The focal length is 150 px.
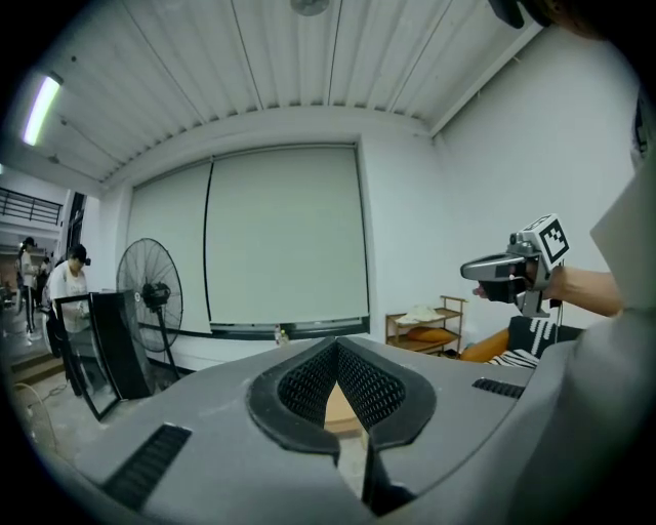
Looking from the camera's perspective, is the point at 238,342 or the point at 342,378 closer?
the point at 342,378

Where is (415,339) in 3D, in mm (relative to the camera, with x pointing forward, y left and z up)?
(1194, -750, -696)

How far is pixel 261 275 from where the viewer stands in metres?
1.45

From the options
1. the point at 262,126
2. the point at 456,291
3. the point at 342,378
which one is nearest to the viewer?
the point at 342,378

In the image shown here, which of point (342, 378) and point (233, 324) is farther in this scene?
point (233, 324)

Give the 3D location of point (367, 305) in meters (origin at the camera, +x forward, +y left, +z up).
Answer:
(1.553, -0.377, -0.451)

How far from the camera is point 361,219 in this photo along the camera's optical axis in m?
1.56

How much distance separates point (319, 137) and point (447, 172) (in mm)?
1523

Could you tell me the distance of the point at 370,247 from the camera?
146.3 cm

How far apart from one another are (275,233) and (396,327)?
1.38 metres

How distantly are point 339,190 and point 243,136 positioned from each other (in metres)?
1.20

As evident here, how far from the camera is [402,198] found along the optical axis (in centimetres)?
139.8

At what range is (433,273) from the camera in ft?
4.64

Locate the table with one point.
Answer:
[340,413]

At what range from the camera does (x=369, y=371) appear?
0.07m

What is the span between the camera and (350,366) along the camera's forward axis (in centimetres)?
9.0

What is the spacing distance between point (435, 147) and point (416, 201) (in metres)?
0.94

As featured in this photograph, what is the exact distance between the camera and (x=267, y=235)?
1.46m
